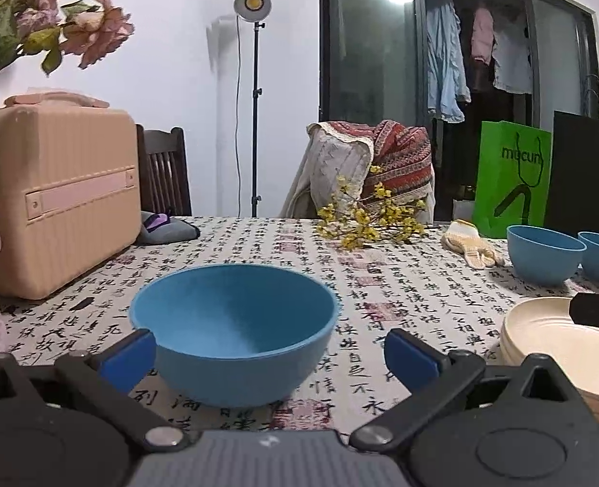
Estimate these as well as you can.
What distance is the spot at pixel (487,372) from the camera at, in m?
Approx. 0.090 metres.
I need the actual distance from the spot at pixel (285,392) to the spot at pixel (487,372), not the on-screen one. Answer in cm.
Approx. 15.6 centimetres.
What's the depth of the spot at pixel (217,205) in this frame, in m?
Approx. 1.975 metres.
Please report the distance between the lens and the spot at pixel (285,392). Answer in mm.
Approx. 219 millimetres.
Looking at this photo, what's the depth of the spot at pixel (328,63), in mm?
Approx. 1993 millimetres.
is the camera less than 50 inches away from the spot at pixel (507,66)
No.
